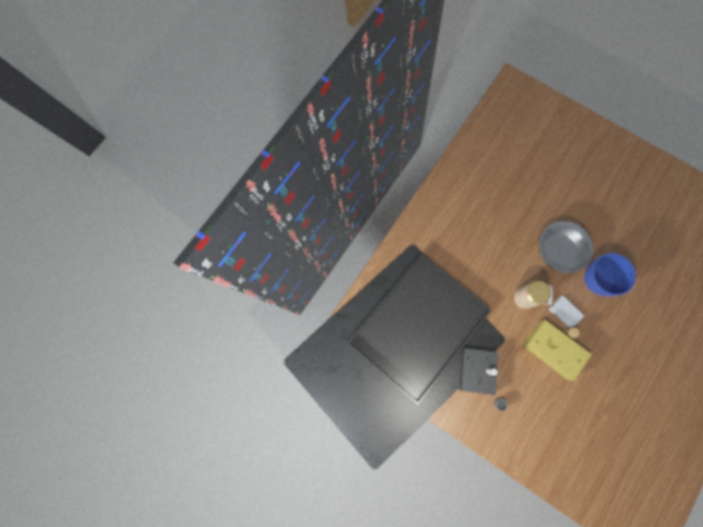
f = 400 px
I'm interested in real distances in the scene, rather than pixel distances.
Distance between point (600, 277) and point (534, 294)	27.9 centimetres
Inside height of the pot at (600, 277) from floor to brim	7.9 centimetres
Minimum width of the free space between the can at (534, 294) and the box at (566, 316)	4.5 centimetres
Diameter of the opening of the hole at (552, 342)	3.5 centimetres
